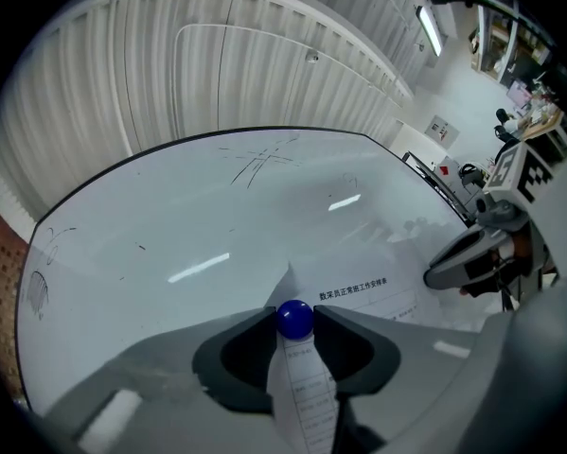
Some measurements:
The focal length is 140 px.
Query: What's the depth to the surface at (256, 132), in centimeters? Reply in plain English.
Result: Depth: 29.1 centimetres.
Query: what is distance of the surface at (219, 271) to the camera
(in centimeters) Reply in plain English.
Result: 10.9 centimetres or so.
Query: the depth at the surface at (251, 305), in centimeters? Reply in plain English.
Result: It's roughly 9.7 centimetres from the lens.
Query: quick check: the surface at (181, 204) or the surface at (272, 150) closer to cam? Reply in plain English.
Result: Closer: the surface at (181, 204)
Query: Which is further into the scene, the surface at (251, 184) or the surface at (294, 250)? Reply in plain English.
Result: The surface at (251, 184) is the more distant one.
